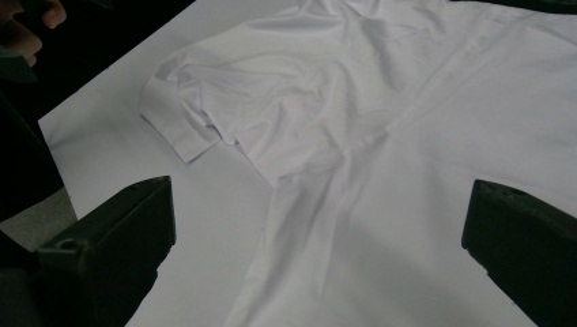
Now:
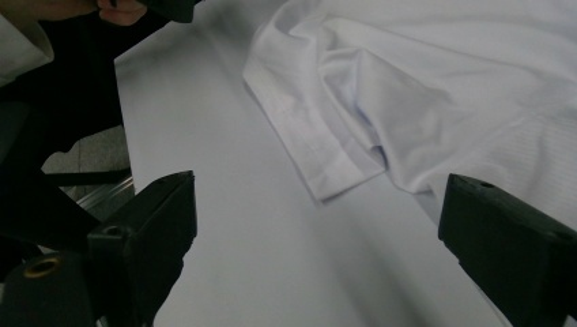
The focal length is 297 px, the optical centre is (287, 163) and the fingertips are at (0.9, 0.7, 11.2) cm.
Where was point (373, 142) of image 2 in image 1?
[207, 123]
